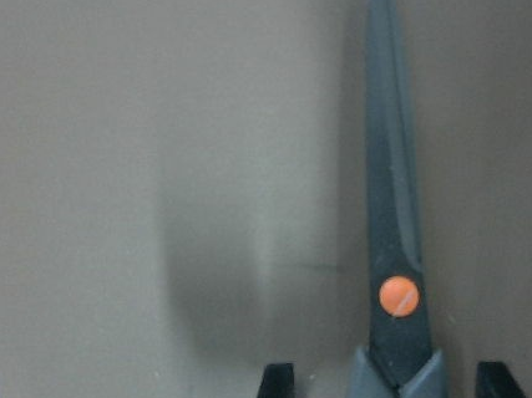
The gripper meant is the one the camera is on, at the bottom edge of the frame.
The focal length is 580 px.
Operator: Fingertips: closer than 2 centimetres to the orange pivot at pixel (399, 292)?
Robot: No
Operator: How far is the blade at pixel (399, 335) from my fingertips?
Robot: Roughly 24 millimetres.
